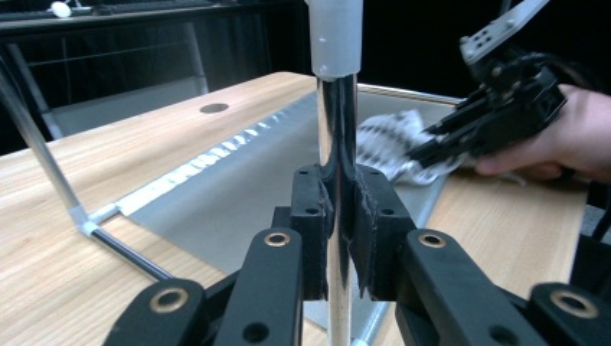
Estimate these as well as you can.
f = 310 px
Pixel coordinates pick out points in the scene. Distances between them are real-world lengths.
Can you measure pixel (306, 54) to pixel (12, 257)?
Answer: roughly 139.4 cm
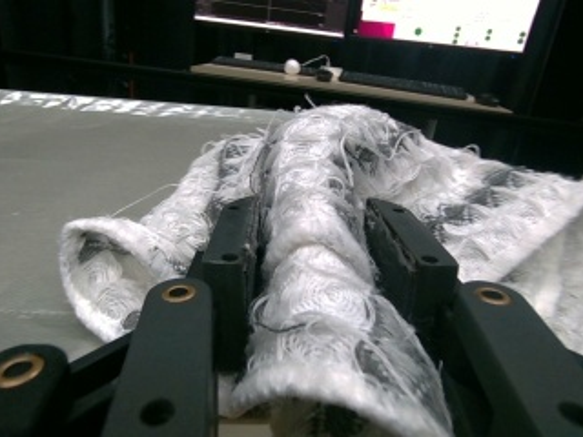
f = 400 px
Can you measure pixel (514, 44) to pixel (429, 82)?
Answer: roughly 30.5 cm
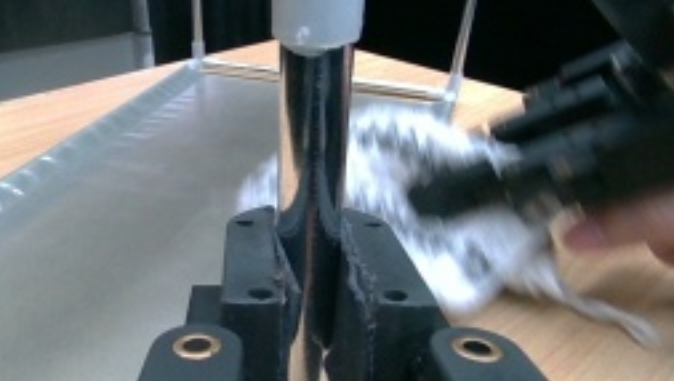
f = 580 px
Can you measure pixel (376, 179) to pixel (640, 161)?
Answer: roughly 10.2 cm
